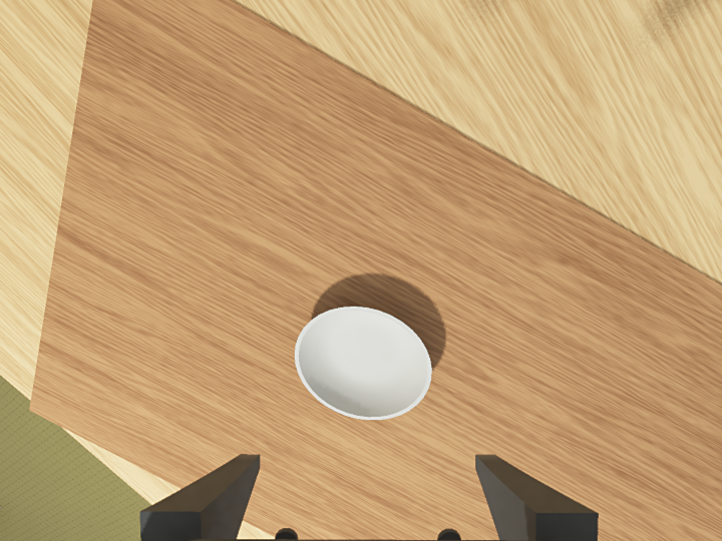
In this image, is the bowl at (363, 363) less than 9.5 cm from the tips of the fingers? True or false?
false
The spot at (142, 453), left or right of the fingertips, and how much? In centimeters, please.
23.0 cm to the left, roughly.
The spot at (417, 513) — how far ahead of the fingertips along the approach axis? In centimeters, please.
The spot at (417, 513) is 24.8 cm ahead.
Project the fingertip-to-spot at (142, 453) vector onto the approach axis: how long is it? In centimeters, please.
28.8 cm along the approach axis.
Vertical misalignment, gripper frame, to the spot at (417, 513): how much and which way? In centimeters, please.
Go 17.7 cm down.
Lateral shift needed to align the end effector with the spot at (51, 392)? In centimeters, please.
About 31.3 cm to the left.
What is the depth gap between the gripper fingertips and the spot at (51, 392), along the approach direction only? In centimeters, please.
Still 27.7 cm.
